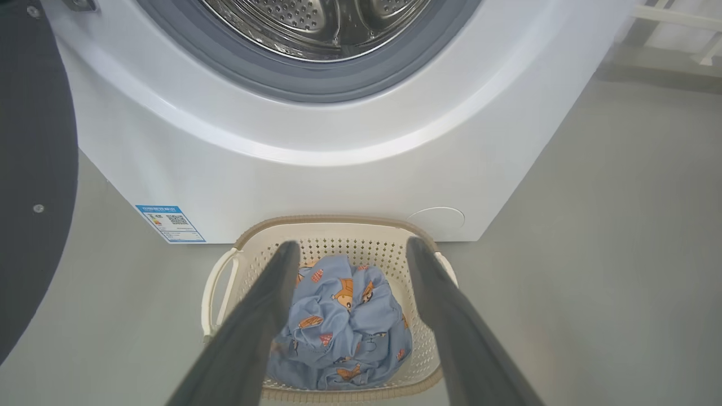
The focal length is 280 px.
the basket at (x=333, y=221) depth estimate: 42.2 cm
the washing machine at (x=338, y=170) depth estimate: 36.6 cm
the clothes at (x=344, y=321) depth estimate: 34.7 cm
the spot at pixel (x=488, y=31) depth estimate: 25.5 cm
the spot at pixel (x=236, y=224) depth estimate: 45.0 cm
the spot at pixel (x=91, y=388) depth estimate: 36.3 cm
